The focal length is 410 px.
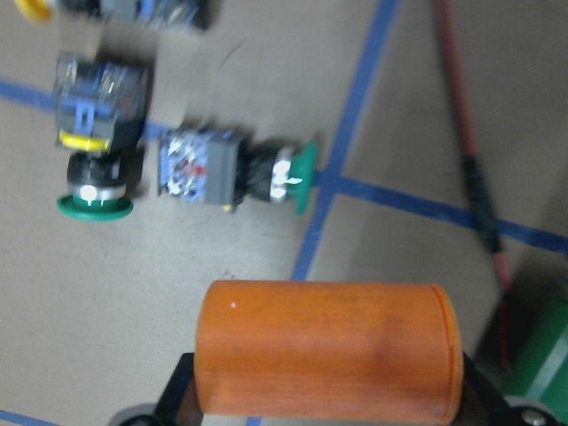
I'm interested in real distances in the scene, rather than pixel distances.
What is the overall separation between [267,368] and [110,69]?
15.6 cm

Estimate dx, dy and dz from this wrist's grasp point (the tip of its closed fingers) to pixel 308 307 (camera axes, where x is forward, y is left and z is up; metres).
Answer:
(-0.028, 0.005, 0.028)

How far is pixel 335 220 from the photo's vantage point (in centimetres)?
24.2

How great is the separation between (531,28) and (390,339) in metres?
0.176

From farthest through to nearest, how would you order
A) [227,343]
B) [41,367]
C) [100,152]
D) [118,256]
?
1. [41,367]
2. [118,256]
3. [100,152]
4. [227,343]

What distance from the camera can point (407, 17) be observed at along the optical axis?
0.204 meters

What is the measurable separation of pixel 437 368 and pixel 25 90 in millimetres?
246

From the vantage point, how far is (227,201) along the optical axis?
0.211 meters

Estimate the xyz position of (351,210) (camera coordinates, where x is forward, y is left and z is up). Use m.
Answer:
(0.239, -0.038, 0.002)

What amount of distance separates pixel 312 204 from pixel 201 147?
0.239 feet

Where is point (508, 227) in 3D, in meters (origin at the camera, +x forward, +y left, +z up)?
(0.236, -0.127, -0.007)

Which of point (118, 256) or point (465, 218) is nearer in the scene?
point (465, 218)

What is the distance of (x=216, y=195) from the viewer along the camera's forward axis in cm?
21.0

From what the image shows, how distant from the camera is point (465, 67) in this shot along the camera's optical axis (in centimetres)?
21.0

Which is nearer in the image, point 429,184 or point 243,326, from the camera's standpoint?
point 243,326

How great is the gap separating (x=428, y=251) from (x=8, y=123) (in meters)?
0.254

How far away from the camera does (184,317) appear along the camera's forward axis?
0.884 feet

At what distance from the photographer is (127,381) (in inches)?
11.39

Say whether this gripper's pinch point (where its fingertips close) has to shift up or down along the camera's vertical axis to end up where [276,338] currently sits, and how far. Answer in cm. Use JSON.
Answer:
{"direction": "up", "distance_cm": 1.9}

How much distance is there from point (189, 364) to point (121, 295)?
151 millimetres

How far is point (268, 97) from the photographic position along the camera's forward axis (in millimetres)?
221

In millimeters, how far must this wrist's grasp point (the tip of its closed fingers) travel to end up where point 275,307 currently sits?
42

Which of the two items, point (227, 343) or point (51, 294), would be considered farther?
point (51, 294)

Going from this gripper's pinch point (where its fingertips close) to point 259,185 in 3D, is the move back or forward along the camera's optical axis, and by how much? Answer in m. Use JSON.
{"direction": "forward", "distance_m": 0.046}

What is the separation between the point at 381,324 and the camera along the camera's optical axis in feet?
0.416

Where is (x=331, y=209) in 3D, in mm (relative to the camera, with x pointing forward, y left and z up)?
(240, -26, 3)

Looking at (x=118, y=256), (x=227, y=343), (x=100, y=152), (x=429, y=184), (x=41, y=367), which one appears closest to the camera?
(x=227, y=343)
